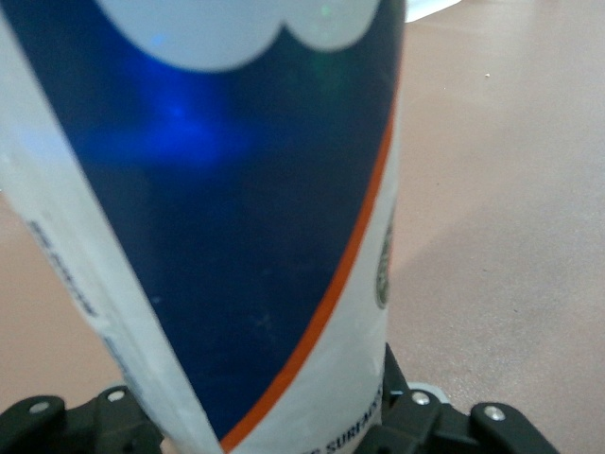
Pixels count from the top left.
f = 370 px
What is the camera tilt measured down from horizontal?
41 deg
